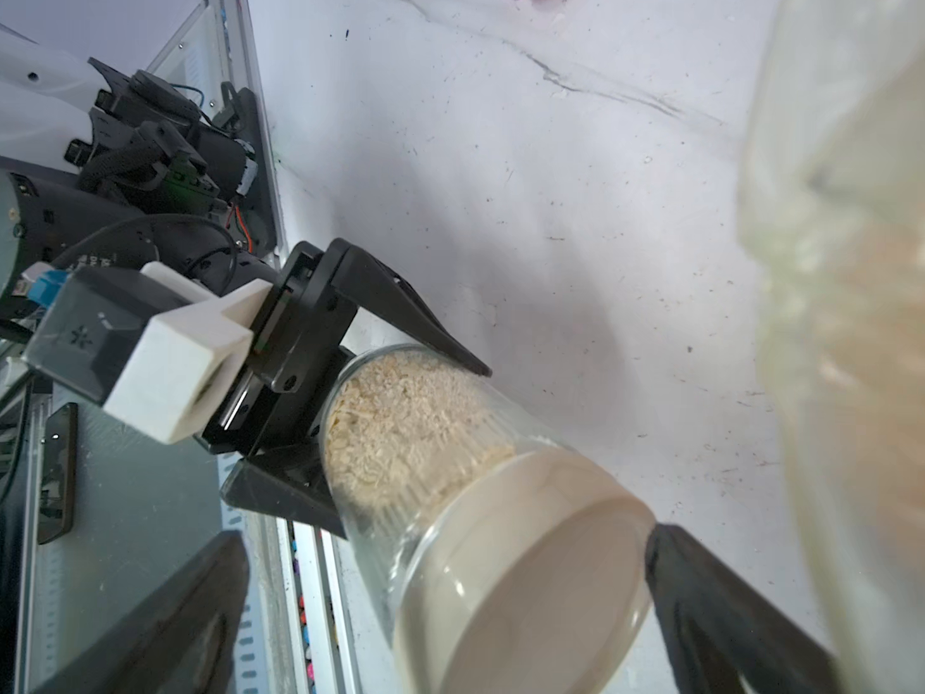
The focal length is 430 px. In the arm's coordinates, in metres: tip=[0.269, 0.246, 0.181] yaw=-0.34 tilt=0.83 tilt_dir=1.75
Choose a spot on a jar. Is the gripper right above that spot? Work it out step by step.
Jar: at (495, 533)
Going straight down, the gripper lands at: (461, 545)
Gap right in the image: about 0.008 m
Gap up in the image: about 0.003 m
Image right, in the arm's axes = (cos(yaw), sin(yaw)) = (cos(-0.34), sin(-0.34)) = (0.943, -0.333)
Image up, in the arm's axes = (-sin(yaw), cos(yaw)) = (0.333, 0.943)
Move = gap right * image right + gap up * image up = 0.008 * (0.943, -0.333) + 0.003 * (0.333, 0.943) = (0.009, 0.000) m
Goal = tip + move = (0.269, 0.246) + (0.009, 0.000) = (0.278, 0.246) m
Distance to move = sqrt(0.009^2 + 0.000^2) = 0.009 m
Lined up (within 0.02 m)? 0.009 < 0.02, so yes
